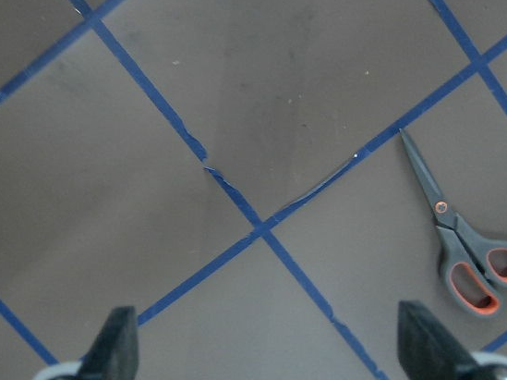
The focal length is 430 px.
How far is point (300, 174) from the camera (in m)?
0.387
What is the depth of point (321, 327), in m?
0.410
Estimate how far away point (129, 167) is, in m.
0.385
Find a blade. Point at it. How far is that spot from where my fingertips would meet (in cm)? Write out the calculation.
Where the fingertips would meet: pixel (264, 313), depth ≈ 16.0 cm
Blade: pixel (443, 213), depth ≈ 39.0 cm
Ahead = object depth − fingertip depth = 39.0 − 16.0 = 23.0 cm
Right of the fingertips ≈ 18.0 cm
Down from the fingertips ≈ -0.8 cm
Straight-line distance = √(ahead² + right² + down²) = √(23.0² + 18.0² + (-0.8)²) = 29.2 cm
